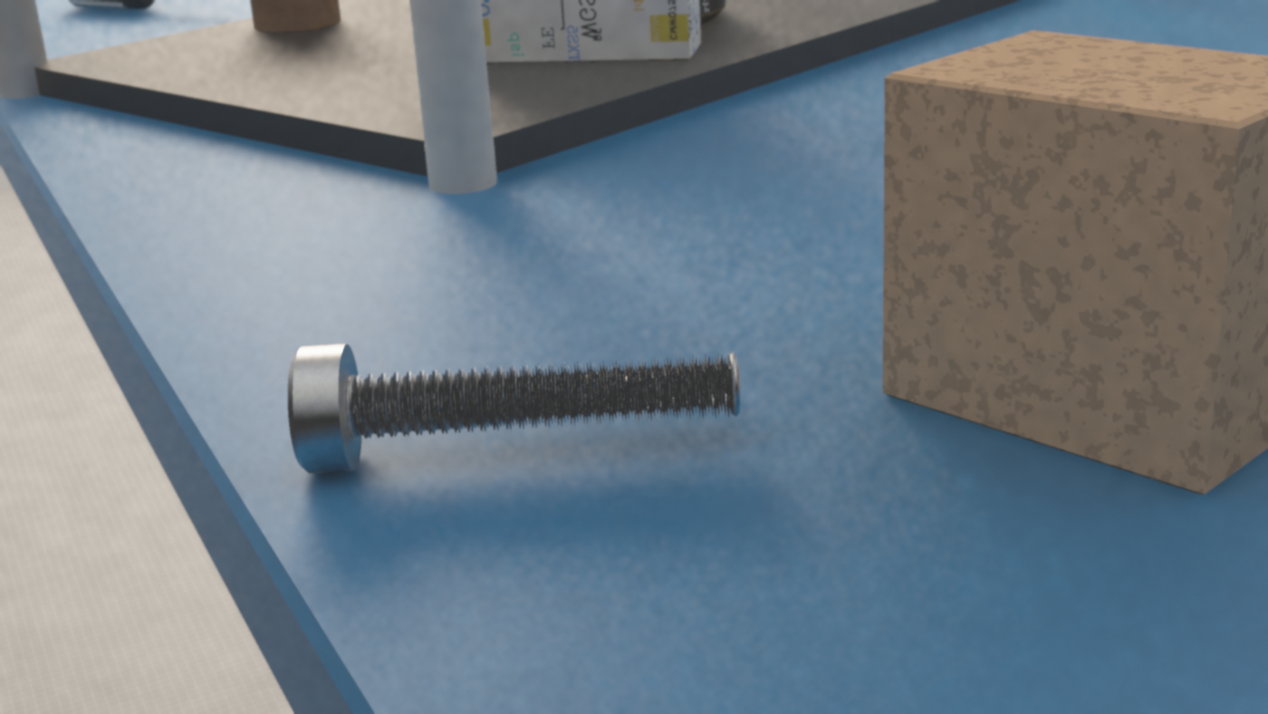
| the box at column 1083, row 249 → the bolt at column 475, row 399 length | 4.2 inches. |
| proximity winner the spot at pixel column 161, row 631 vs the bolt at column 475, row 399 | The bolt at column 475, row 399. |
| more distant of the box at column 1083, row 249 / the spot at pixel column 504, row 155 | The spot at pixel column 504, row 155. |
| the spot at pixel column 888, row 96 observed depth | 10.8 inches. |
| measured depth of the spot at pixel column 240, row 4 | 31.1 inches. |
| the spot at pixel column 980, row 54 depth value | 11.2 inches. |
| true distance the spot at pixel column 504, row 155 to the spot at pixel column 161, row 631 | 43.9 inches. |
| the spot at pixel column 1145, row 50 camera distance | 11.0 inches. |
